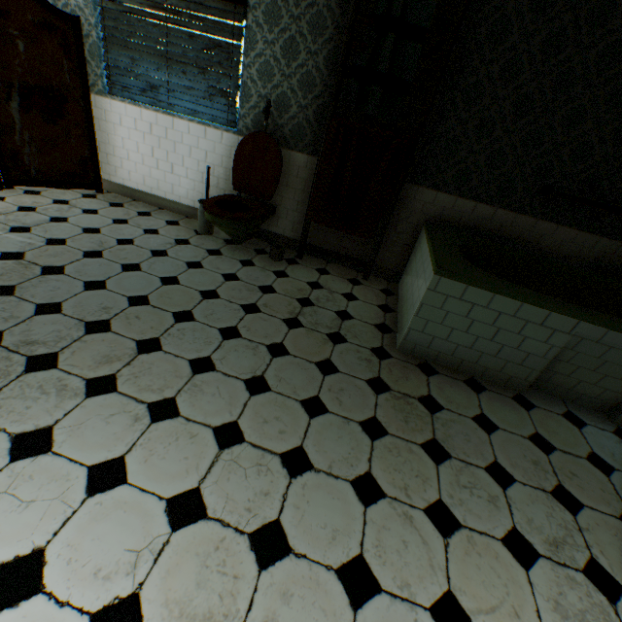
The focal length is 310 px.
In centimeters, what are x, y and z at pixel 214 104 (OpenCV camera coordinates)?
(-112, -239, 360)

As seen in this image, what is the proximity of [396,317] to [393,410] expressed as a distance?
132 centimetres

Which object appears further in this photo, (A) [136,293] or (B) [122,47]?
(B) [122,47]

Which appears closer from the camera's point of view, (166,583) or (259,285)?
(166,583)

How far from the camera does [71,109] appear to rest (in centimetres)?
371

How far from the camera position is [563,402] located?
272cm

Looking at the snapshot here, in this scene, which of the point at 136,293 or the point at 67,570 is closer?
the point at 67,570

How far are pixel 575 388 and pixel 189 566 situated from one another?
311 centimetres

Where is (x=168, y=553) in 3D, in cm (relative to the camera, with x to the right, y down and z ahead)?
(-58, 100, 128)

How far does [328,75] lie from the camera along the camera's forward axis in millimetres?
3162

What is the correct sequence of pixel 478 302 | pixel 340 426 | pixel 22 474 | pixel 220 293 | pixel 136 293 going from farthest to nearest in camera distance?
1. pixel 220 293
2. pixel 136 293
3. pixel 478 302
4. pixel 340 426
5. pixel 22 474

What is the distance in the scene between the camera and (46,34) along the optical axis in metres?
3.29

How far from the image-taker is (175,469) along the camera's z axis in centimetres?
155

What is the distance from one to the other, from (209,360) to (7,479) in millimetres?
1113

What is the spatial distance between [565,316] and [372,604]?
7.39 ft

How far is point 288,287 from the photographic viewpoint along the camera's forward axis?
3.33 m

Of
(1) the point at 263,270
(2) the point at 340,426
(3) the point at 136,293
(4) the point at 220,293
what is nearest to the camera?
(2) the point at 340,426

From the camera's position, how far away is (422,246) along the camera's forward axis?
3264mm

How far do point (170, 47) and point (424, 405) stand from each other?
4.46 metres

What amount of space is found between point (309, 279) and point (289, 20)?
2.53 meters

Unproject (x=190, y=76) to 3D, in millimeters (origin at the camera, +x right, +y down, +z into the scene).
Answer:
(-1355, -2649, 3510)

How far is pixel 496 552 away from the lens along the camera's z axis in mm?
1565

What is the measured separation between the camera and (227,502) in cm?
148
